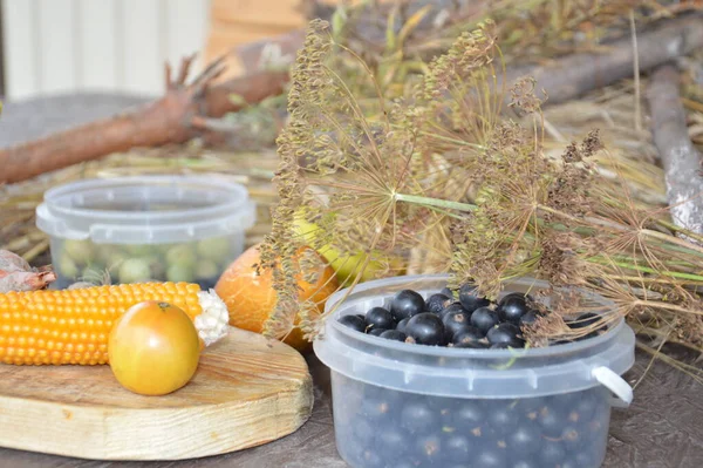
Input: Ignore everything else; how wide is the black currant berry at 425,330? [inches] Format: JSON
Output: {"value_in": 0.6}
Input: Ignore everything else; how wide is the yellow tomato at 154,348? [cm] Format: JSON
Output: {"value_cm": 3.9}
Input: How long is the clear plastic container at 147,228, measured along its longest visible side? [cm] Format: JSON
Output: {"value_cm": 11.0}
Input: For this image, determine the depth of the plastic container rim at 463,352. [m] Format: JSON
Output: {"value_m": 0.503}
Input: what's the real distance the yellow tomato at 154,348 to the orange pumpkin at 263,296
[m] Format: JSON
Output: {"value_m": 0.098}
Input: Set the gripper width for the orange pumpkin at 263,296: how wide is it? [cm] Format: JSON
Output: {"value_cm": 5.7}
